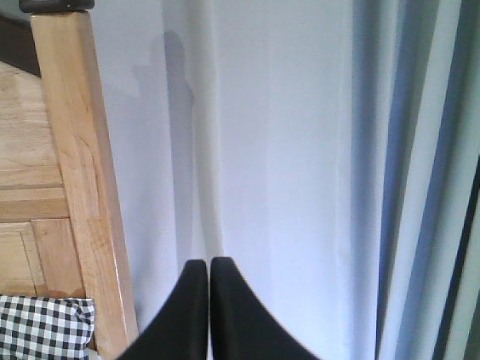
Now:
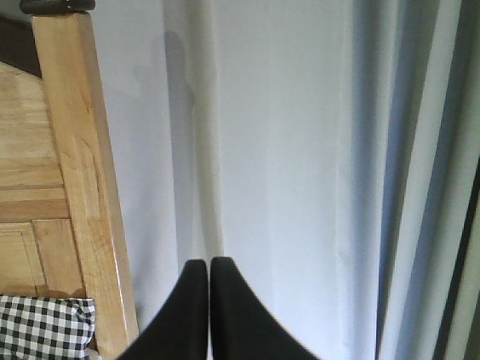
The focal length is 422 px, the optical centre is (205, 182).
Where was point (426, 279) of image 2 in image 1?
[426, 279]
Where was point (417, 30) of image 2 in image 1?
[417, 29]
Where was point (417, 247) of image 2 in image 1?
[417, 246]
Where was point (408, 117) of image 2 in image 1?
[407, 116]
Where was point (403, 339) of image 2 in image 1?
[403, 339]
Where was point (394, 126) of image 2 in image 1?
[394, 125]
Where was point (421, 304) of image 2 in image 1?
[421, 304]
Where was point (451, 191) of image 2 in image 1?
[451, 191]
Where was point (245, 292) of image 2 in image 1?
on the gripper
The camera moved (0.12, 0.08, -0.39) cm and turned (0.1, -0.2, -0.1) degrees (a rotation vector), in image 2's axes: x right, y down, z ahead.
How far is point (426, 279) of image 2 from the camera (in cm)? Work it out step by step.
Same point in image 1: (426, 279)
Lens distortion: small
With the camera's turn undone = (426, 279) rotated by (-0.1, 0.2, 0.1) degrees = (428, 280)
Disparity in x = 428 - 426 = 2 px, too small to triangulate
Depth by eye ≈ 89.1 cm
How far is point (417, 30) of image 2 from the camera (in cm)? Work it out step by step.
Same point in image 1: (417, 29)
Lens distortion: small
With the camera's turn undone = (417, 29) rotated by (-0.1, 0.2, 0.1) degrees = (419, 30)
Disparity in x = 419 - 417 = 2 px, too small to triangulate
Depth by eye ≈ 72.0 cm
